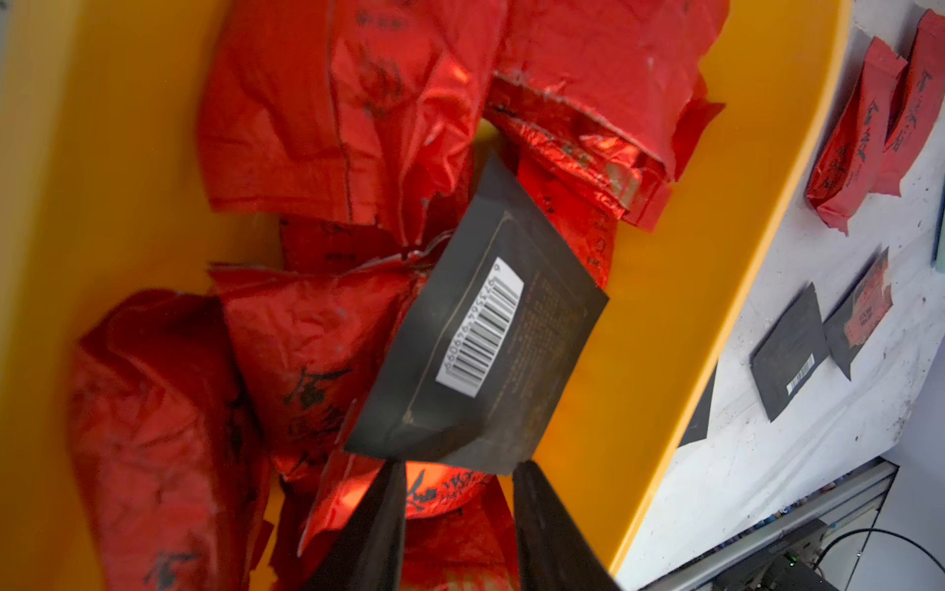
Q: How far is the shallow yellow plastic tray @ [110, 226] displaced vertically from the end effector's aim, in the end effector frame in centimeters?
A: 7.2 centimeters up
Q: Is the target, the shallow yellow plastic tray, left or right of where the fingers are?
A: left
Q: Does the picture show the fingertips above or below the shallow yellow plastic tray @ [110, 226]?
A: below
